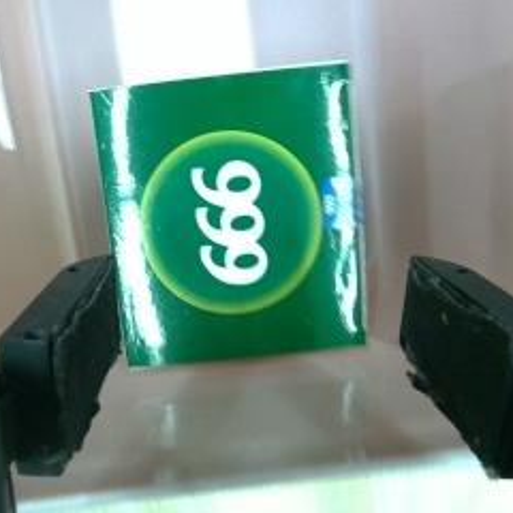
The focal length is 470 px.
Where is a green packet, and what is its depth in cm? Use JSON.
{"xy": [231, 176], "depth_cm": 13.5}
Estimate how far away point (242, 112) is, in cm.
13.2
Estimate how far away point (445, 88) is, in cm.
20.7
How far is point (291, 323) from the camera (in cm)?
14.2
